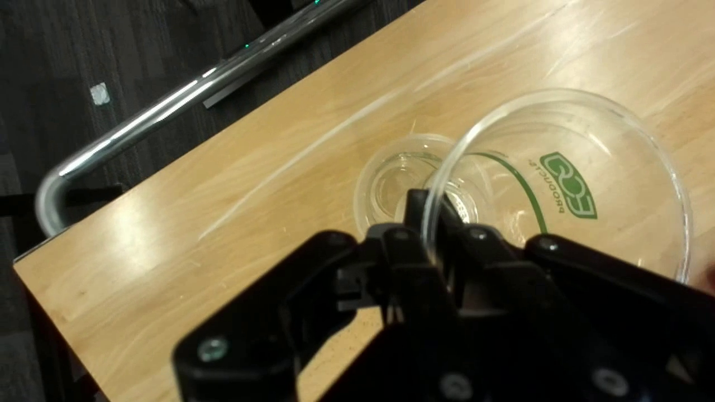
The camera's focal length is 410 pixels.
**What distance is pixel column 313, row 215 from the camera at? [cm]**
39.8 centimetres

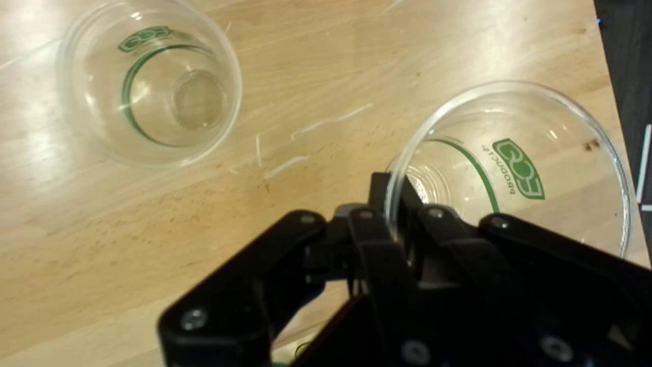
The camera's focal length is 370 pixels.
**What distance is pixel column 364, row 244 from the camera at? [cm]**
10.5 centimetres

